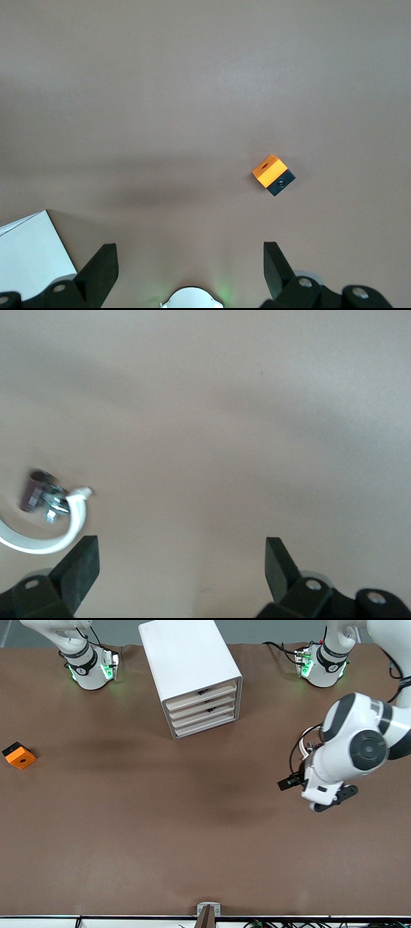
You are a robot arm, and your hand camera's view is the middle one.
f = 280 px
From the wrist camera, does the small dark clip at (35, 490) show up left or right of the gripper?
Left, that's it.

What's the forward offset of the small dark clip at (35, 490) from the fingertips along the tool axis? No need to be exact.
Still 247 mm.

